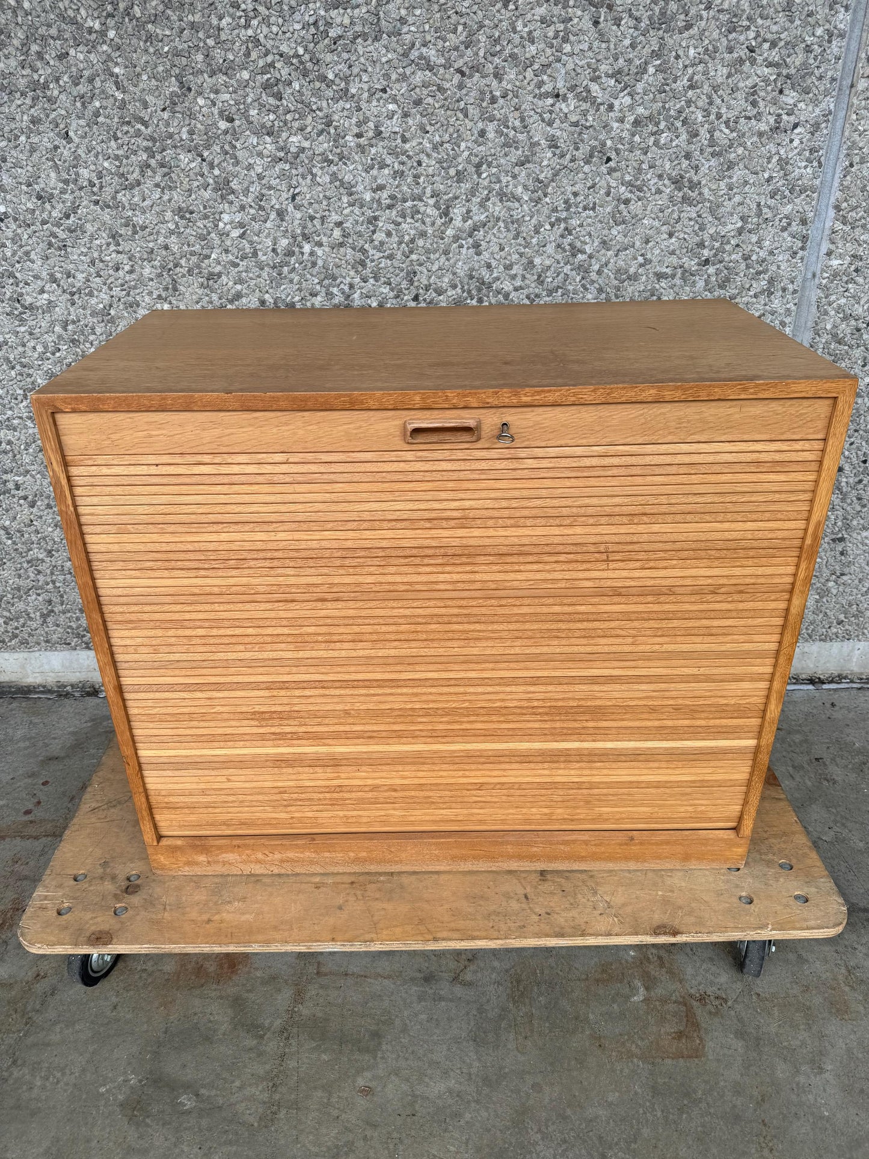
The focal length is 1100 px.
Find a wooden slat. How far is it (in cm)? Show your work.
Location: (393, 438)
Opposite edges: (63, 438), (827, 421)
Apparent size = √((827 − 63)² + (438 − 421)²) = 764 px
True size ≈ 78.6 cm
Depth = focal length × true size / apparent size = 1100 × 78.6 / 764 = 113.2 cm
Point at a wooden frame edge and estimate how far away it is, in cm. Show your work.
Location: (445, 396)
Opposite edges: (39, 401), (845, 390)
Apparent size = √((845 − 39)² + (401 − 390)²) = 806 px
True size ≈ 81.3 cm
Depth = focal length × true size / apparent size = 1100 × 81.3 / 806 = 111.0 cm
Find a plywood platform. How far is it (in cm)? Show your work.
Location: (412, 900)
Opposite edges: (36, 894), (841, 900)
Apparent size = √((841 − 36)² + (900 − 894)²) = 805 px
True size ≈ 99.7 cm
Depth = focal length × true size / apparent size = 1100 × 99.7 / 805 = 136.2 cm
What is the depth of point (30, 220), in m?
1.557
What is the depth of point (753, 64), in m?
1.456
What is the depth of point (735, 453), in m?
1.146
